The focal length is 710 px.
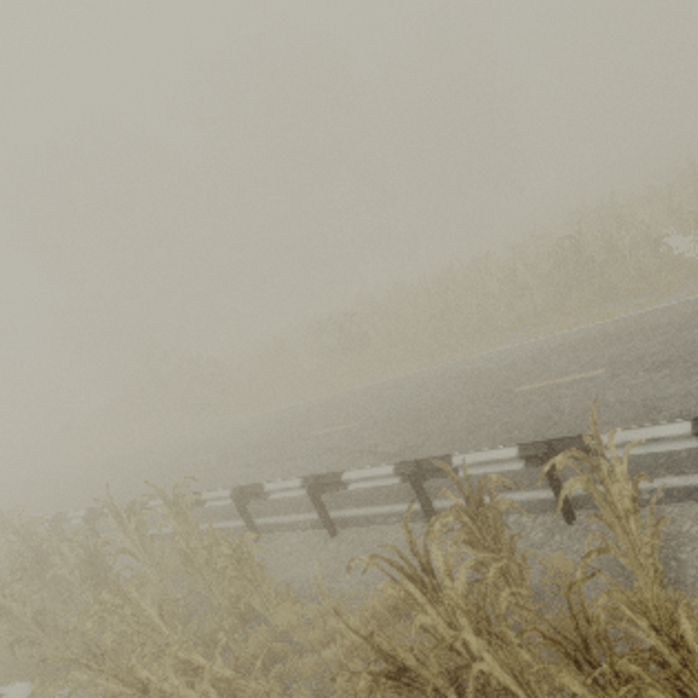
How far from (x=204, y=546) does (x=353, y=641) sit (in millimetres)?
2558

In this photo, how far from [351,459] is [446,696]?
825 centimetres

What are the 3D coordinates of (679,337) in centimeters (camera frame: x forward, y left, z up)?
(1108, -534, 17)

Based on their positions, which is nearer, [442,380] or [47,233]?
[442,380]

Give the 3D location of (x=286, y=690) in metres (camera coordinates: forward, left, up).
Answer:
(7.25, 0.63, -3.54)

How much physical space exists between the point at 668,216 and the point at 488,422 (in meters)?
14.7

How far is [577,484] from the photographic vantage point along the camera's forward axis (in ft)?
18.5

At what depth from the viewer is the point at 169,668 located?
21.5ft

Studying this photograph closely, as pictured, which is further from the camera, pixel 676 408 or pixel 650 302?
pixel 650 302

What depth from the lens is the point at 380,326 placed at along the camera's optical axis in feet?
74.4

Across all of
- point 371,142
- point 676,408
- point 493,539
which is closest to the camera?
point 493,539

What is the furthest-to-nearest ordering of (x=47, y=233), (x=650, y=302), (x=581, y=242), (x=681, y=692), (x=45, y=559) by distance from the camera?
(x=47, y=233) > (x=581, y=242) > (x=650, y=302) > (x=45, y=559) > (x=681, y=692)

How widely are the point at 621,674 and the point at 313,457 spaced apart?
10.8 metres

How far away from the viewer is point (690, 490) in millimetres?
6924

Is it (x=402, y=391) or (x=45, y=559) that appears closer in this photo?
(x=45, y=559)

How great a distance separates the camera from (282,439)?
56.9ft

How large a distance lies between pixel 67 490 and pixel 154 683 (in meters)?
20.7
